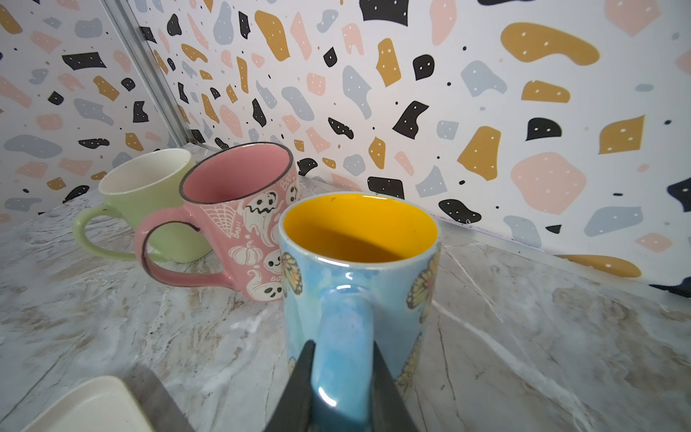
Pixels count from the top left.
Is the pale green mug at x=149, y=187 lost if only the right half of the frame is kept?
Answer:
Yes.
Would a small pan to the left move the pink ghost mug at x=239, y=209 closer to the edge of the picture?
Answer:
No.
